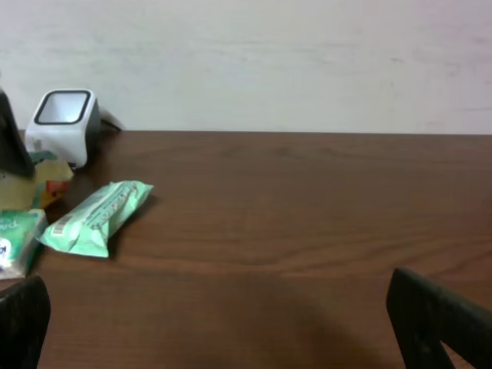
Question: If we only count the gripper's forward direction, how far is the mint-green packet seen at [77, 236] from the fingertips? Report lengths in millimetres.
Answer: Still 203 mm.

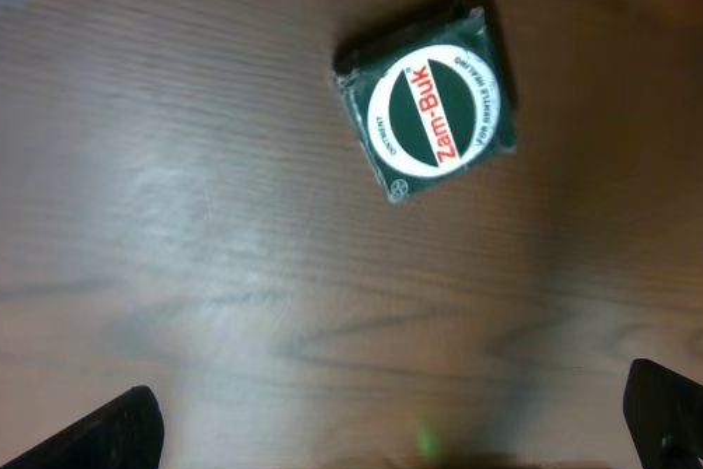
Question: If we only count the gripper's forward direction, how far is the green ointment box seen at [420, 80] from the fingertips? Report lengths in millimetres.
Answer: Still 118 mm.

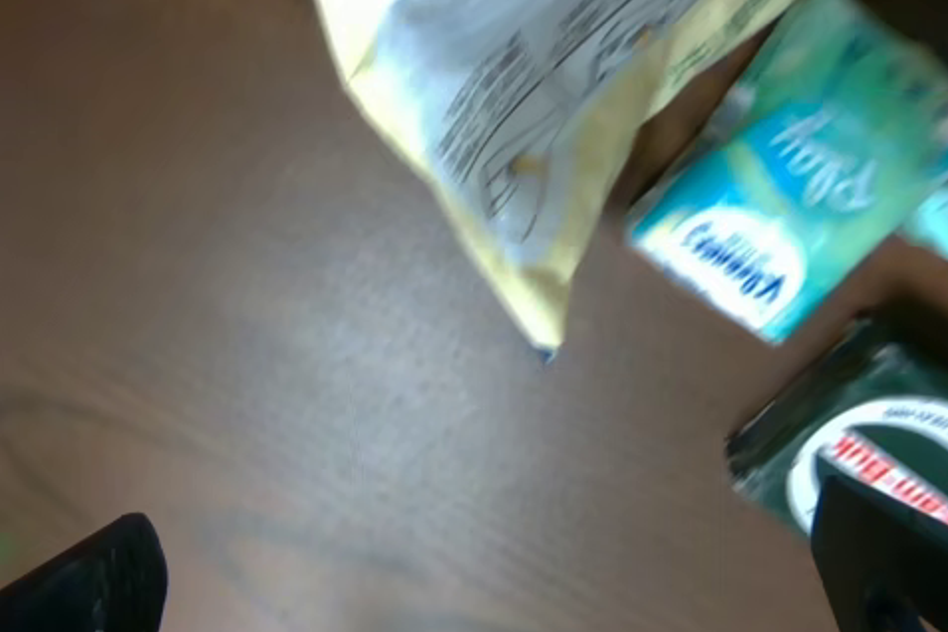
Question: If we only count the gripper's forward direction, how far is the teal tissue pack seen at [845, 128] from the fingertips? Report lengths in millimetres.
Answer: Still 80 mm.

